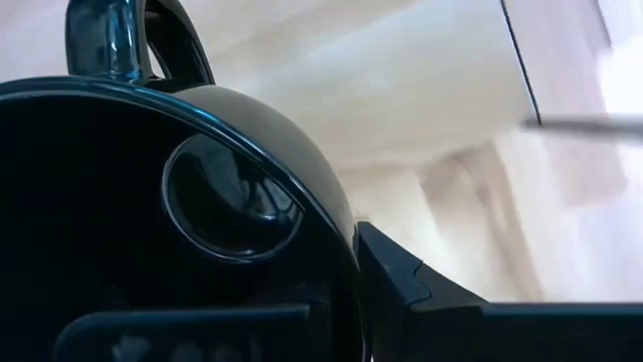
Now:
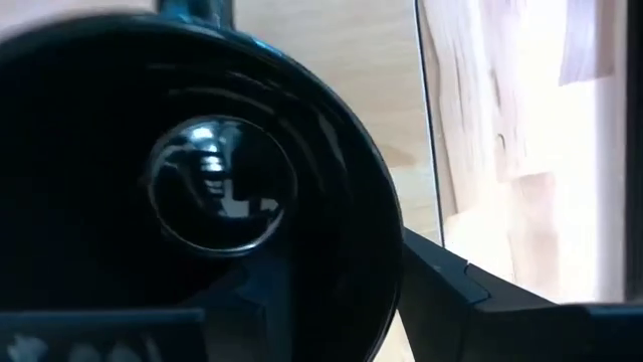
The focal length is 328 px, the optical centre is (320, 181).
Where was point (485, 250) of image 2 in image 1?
[616, 80]
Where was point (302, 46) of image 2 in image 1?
out of view
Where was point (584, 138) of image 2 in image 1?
out of view
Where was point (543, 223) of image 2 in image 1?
out of view
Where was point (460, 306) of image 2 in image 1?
on the gripper
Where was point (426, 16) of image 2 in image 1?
out of view
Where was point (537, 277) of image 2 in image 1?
out of view
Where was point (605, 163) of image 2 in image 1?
out of view
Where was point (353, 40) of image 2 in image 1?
out of view
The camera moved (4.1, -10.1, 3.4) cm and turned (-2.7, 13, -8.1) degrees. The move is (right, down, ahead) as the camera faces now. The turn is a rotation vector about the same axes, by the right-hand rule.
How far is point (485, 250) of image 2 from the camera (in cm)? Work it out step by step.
Same point in image 1: (616, 80)
Lens distortion: small
Corrected for the turn = (616, 80) rotated by (2.7, -13, 8.1) degrees = (515, 112)
Parallax in y = 112 − 250 = -138 px
Pixels from centre = 112 − 181 = -69 px
Depth = (focal length × move down − pixels from centre × move ahead) / parallax = (328 × (-10.1) − (-69) × 3.4) / (-138) = (-3312.8 − (-234.6)) / (-138) = -3078.2 / (-138) = 22.3 cm
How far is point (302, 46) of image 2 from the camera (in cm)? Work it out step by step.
Same point in image 1: out of view, so can't triangulate
Depth by eye ≈ 17.6 cm
